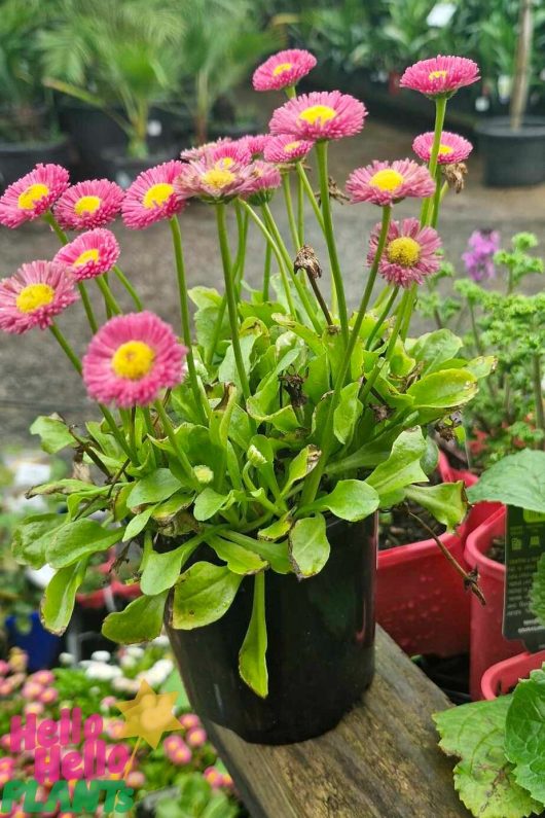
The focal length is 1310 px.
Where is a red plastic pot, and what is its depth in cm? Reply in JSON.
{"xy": [494, 608], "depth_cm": 86.8}
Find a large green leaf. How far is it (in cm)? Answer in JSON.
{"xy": [256, 643], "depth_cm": 75.3}
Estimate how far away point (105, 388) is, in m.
0.607
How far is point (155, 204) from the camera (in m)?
0.680
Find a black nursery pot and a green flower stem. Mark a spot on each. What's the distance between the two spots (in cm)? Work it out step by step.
Black nursery pot: at (294, 648), depth ≈ 78.5 cm
Green flower stem: at (344, 369), depth ≈ 71.5 cm
Difference in the image plane ≈ 16.6 cm
Depth difference = 78.5 - 71.5 = 7.0 cm
Total distance = √(difference in the image plane² + depth difference²) = √(16.6² + 7.0²) = 18.0 cm
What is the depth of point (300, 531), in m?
0.729
